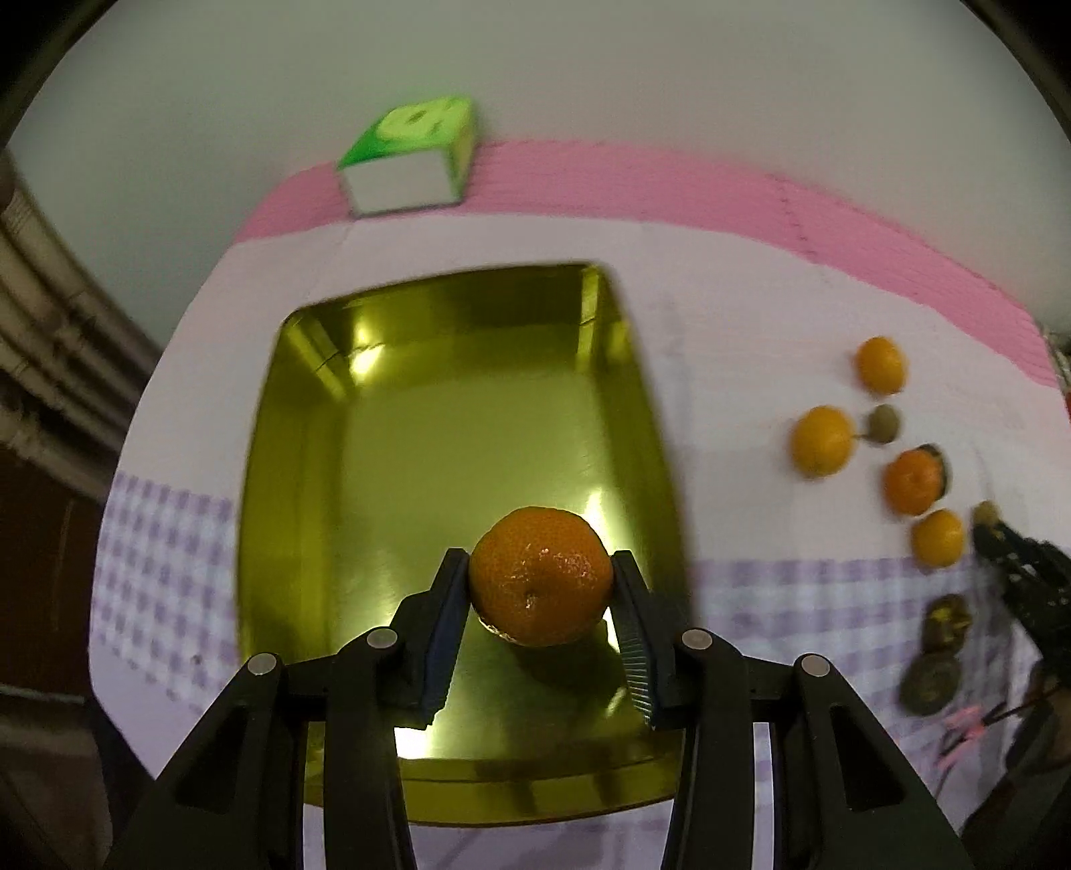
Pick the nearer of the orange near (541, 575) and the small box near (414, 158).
The orange.
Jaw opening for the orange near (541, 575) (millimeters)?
38 millimeters.
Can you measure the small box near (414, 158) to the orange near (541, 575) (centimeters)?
30.7 centimeters.
